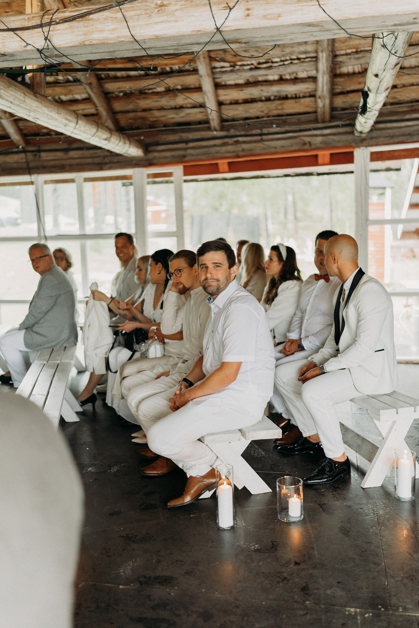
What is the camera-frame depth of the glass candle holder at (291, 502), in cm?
269.0
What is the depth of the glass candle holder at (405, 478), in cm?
285.1
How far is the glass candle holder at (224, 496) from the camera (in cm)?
263.9
